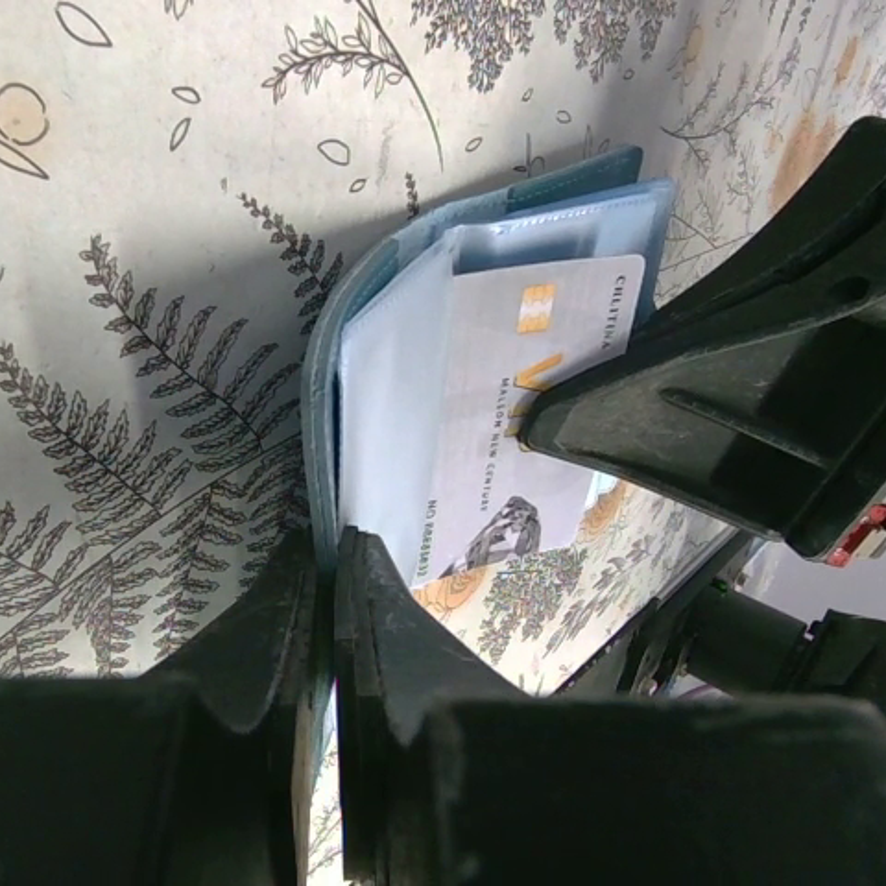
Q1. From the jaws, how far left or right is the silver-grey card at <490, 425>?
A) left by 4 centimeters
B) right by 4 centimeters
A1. B)

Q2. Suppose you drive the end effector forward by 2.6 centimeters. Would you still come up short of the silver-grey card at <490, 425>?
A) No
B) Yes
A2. B)

